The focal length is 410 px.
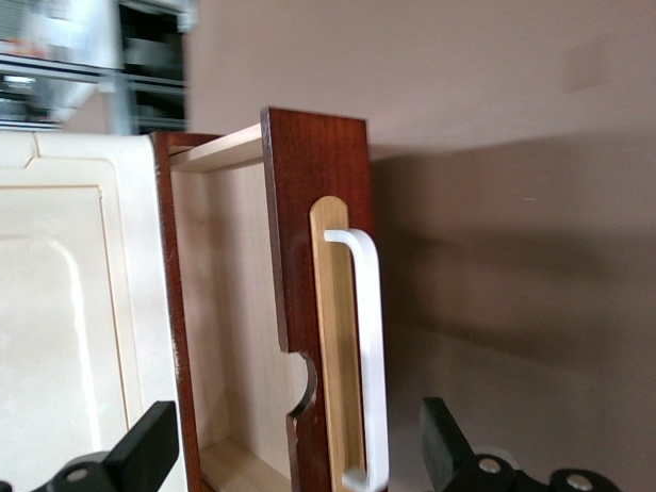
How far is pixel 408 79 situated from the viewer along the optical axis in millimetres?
375

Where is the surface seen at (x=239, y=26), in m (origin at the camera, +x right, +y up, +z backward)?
(-0.125, 0.309, -0.583)

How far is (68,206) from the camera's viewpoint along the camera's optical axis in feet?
0.95

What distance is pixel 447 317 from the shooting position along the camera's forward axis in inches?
14.64

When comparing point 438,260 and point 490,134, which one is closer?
point 490,134

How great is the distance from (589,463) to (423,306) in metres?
0.17

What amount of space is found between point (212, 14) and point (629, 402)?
700mm

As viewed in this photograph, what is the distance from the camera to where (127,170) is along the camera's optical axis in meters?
0.31

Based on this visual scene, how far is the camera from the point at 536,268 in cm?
30.7

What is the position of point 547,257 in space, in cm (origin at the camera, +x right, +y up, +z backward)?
(16.0, -0.8, -30.0)

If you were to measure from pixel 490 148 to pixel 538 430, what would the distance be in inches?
8.81

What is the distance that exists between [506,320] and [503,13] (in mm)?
232

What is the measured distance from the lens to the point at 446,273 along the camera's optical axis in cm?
36.7

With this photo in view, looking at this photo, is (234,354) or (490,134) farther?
(234,354)

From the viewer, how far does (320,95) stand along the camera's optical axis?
47.0cm

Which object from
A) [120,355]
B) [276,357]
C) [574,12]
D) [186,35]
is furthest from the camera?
[186,35]

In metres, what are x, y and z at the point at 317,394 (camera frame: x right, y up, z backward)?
(-0.006, -0.092, -0.253)

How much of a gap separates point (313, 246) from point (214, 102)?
1.679 feet

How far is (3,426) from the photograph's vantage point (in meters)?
0.28

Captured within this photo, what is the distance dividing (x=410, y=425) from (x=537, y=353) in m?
0.17

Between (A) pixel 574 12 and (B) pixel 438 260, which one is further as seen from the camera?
(B) pixel 438 260

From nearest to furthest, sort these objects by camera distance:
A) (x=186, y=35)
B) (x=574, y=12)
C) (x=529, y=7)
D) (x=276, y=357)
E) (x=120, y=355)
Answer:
(x=574, y=12) → (x=529, y=7) → (x=120, y=355) → (x=276, y=357) → (x=186, y=35)

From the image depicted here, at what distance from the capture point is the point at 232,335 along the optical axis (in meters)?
0.41
